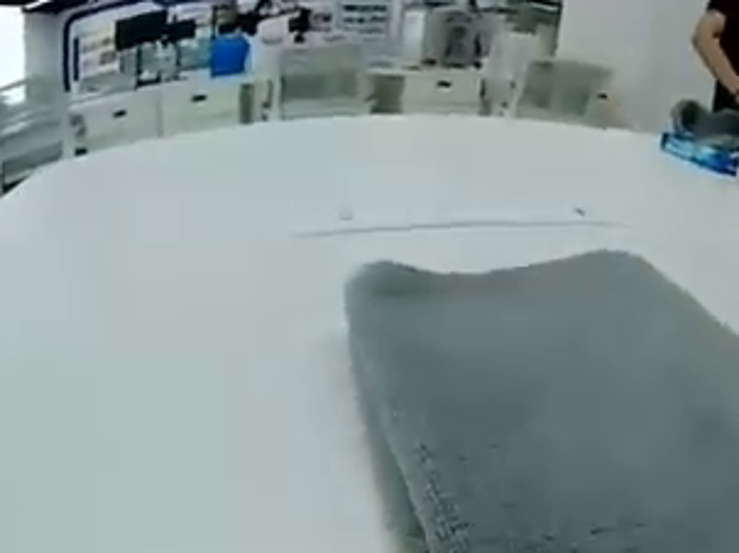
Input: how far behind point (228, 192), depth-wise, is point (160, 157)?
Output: 21cm
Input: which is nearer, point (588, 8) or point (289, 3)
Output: point (588, 8)
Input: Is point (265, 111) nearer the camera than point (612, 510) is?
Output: no
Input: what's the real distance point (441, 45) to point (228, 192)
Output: 316cm
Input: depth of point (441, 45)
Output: 324cm
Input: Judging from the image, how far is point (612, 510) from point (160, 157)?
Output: 74cm
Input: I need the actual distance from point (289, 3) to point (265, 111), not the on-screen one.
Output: 377cm
